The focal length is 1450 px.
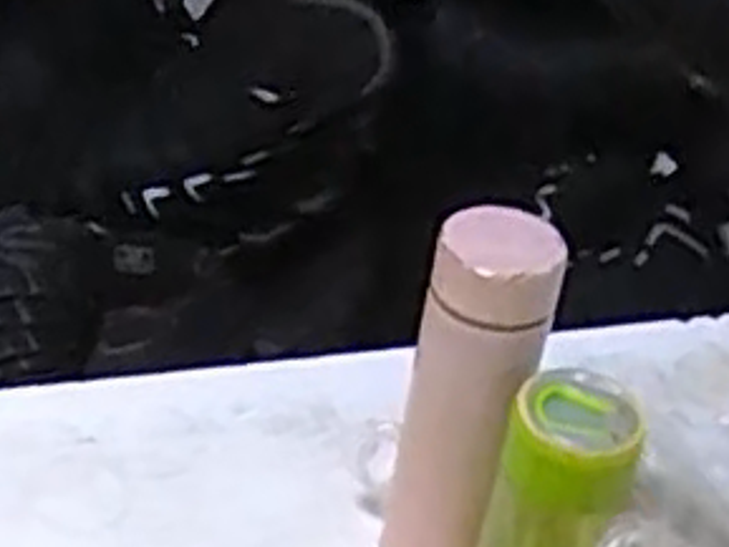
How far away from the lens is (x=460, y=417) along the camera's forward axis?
2.599 feet

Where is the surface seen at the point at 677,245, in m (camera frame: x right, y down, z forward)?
(0.397, -0.034, 1.932)

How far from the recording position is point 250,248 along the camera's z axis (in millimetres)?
1821

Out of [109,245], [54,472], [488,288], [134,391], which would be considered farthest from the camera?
[109,245]

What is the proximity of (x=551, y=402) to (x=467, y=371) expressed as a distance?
5.2 centimetres

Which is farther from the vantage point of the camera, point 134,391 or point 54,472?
point 134,391

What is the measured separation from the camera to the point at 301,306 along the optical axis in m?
1.89

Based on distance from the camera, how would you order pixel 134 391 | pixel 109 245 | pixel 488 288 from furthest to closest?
pixel 109 245, pixel 134 391, pixel 488 288

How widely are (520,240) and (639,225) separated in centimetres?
133.7

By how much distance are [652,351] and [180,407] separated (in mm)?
353

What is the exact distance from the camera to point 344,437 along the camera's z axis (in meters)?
0.96

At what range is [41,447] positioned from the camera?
923mm

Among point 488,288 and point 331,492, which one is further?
point 331,492

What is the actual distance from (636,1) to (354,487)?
1.12 m

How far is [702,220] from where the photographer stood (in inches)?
80.16

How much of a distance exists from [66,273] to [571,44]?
742mm

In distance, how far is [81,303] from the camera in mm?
1580

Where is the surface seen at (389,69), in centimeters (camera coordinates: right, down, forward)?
(2.9, -25.7, 186.7)

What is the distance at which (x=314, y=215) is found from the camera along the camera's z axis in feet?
6.02

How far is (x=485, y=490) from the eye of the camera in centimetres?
80.0

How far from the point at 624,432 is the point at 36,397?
42.5 centimetres

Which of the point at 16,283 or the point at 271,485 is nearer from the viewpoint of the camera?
the point at 271,485

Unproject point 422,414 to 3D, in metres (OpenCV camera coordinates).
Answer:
(0.032, 0.079, 0.813)
